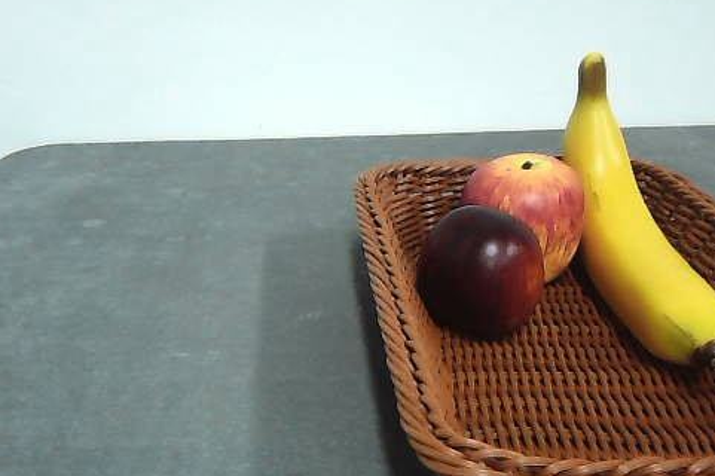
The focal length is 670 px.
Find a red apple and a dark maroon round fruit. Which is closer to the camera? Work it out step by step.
Red apple: pixel (535, 188), depth ≈ 36.1 cm
Dark maroon round fruit: pixel (479, 278), depth ≈ 32.6 cm
Depths: 32.6 < 36.1
Closer: dark maroon round fruit
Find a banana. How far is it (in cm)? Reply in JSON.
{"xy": [648, 284], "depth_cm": 32.5}
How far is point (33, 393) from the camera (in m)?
0.343
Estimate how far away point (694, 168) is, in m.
0.594
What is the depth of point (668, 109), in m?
0.702
